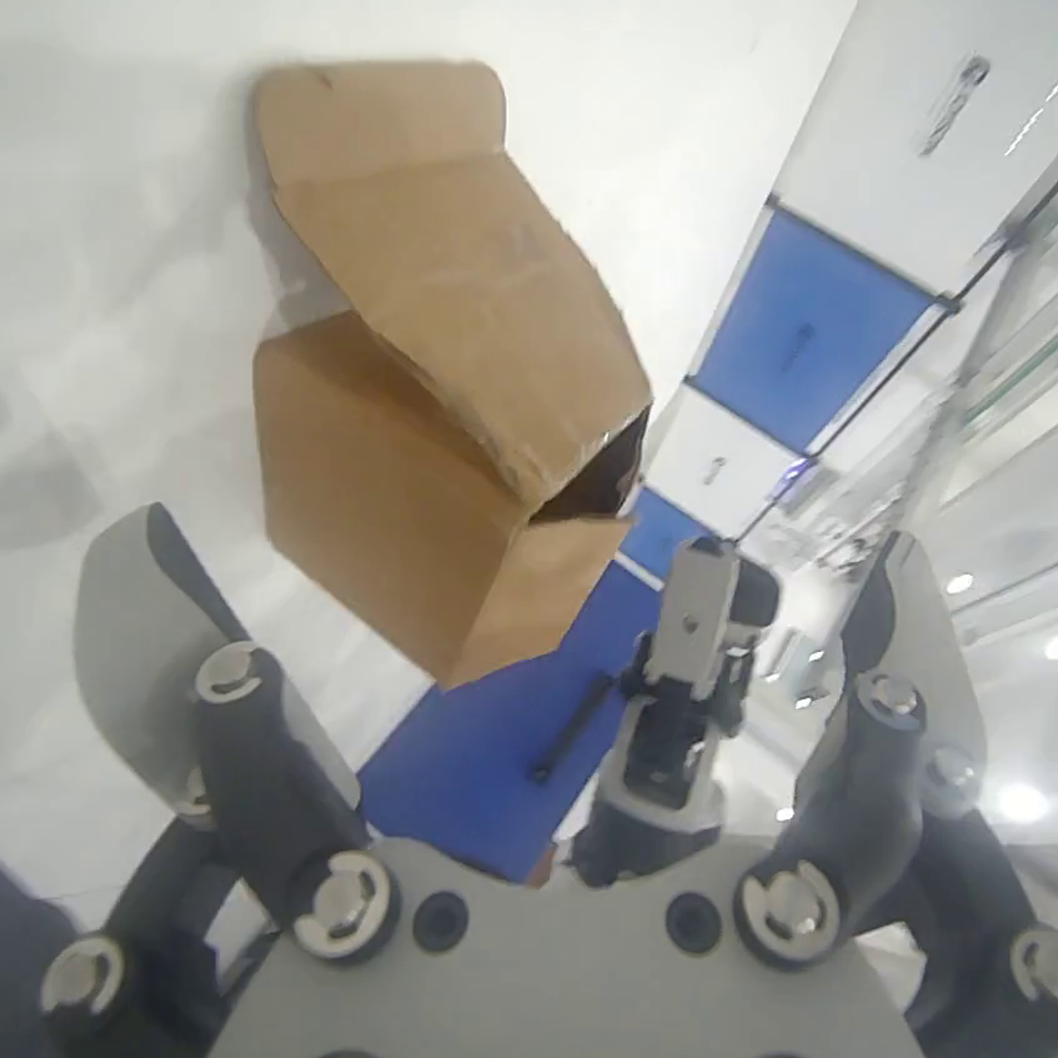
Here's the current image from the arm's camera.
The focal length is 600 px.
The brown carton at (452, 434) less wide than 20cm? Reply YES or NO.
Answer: YES
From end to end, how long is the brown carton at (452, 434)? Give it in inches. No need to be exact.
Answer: 6in
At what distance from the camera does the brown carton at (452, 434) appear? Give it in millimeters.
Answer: 142mm
